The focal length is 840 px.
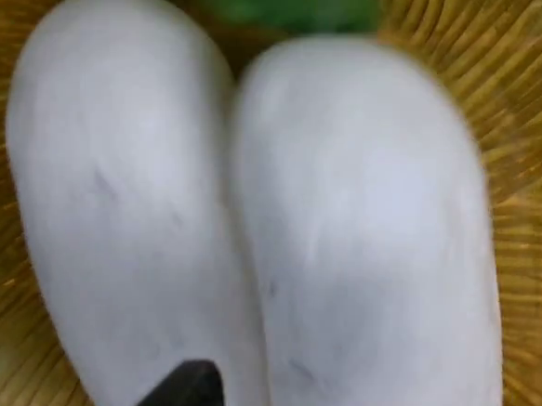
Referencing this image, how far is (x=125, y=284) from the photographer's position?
199 millimetres

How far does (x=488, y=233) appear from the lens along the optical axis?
7.47 inches

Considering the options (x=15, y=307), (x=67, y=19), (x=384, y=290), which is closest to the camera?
(x=384, y=290)

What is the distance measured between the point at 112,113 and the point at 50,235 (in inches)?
1.36

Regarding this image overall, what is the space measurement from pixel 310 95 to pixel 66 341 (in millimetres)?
90

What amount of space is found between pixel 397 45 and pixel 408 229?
2.25 inches

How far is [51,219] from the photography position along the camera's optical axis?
0.20m

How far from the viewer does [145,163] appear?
0.19 meters

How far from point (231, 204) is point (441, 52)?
0.07 m

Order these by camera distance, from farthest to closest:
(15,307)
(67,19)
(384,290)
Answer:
(15,307) > (67,19) > (384,290)

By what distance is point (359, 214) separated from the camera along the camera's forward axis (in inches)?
6.73

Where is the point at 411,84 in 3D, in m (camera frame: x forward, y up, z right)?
(0.171, 0.025, 0.029)

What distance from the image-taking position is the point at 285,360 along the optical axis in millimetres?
182

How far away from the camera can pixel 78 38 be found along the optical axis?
0.633 feet

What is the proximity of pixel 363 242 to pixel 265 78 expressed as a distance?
0.129ft

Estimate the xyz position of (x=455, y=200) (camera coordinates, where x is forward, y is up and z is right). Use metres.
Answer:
(0.178, 0.001, 0.039)

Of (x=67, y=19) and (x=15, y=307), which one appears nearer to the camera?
(x=67, y=19)

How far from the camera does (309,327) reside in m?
0.18

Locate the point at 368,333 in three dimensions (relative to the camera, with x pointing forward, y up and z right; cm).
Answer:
(17.5, -2.7, 2.0)

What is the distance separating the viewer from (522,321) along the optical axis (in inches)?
8.22

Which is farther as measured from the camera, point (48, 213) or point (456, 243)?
point (48, 213)

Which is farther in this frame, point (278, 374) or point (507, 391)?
point (507, 391)

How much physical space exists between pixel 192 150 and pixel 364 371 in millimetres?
62
